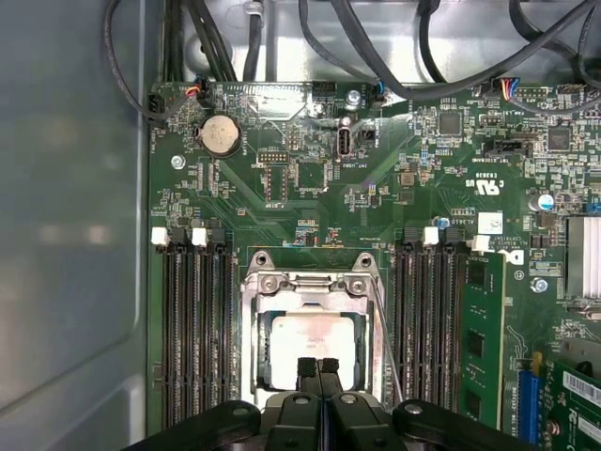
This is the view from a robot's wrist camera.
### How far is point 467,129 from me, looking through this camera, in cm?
Around 20 cm.

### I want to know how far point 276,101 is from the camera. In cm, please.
Approximately 20 cm.

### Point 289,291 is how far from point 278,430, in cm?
Looks like 10 cm.

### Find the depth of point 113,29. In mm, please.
Depth: 167 mm.

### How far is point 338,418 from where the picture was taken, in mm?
Approximately 103 mm.

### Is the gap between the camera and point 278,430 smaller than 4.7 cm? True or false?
false

